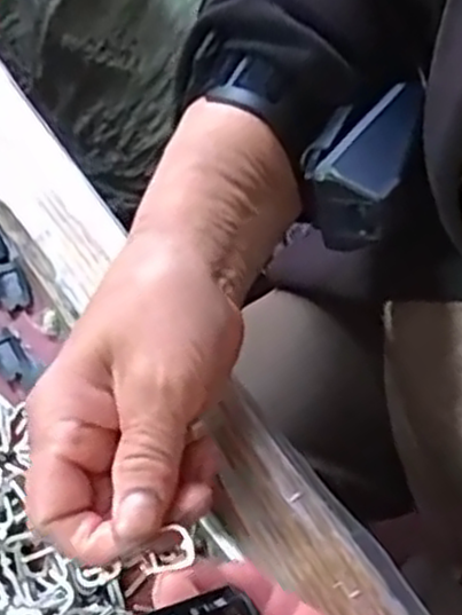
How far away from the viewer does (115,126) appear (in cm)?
58.7

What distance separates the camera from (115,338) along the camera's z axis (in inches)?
10.19

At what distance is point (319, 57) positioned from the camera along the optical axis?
1.050ft

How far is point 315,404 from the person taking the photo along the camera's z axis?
1.496 feet

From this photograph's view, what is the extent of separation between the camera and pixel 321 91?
0.332m

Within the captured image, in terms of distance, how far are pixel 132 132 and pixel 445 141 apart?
0.368 meters

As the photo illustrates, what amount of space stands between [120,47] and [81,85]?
3.5cm

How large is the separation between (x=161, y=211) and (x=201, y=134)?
39 mm

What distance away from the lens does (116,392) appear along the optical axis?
0.841 feet

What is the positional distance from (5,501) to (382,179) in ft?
0.615

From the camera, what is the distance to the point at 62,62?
0.576 m

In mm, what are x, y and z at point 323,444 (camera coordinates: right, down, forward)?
(51, 76, 452)

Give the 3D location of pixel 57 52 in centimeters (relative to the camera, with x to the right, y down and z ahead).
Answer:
(-11.0, -15.7, 57.3)

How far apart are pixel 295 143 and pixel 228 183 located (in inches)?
1.54

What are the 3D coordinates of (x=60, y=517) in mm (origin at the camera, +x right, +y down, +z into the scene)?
(-53, 65, 252)

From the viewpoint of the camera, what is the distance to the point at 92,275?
36.3cm

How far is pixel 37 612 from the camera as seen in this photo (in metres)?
0.299
